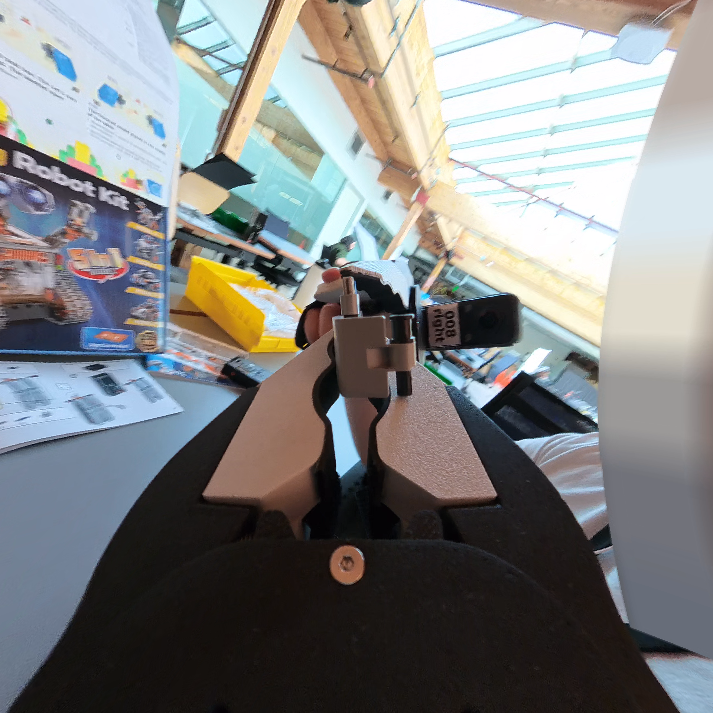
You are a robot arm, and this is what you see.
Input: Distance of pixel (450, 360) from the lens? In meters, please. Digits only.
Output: 4.146
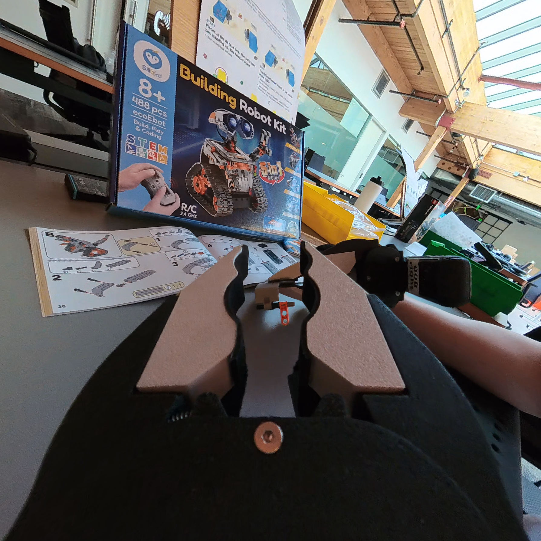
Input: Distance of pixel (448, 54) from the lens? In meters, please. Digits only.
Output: 4.182
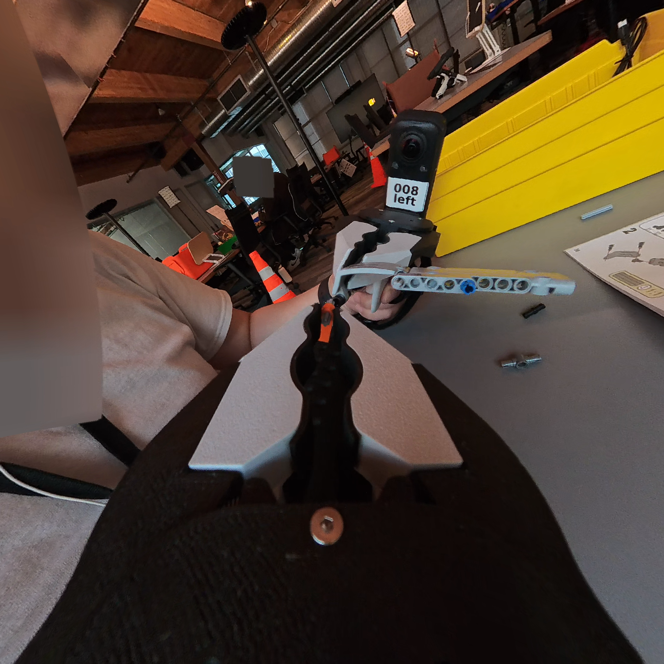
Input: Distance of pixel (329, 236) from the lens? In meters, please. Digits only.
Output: 4.058
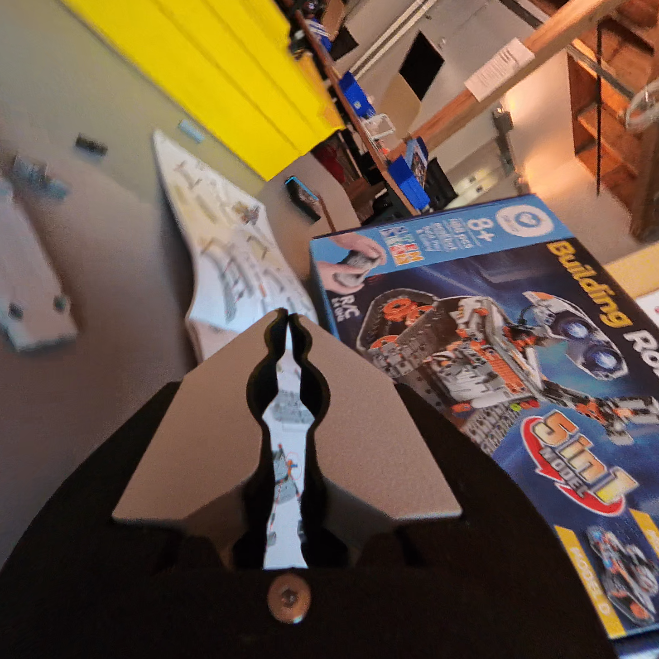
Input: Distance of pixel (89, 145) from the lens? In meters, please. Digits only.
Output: 0.205
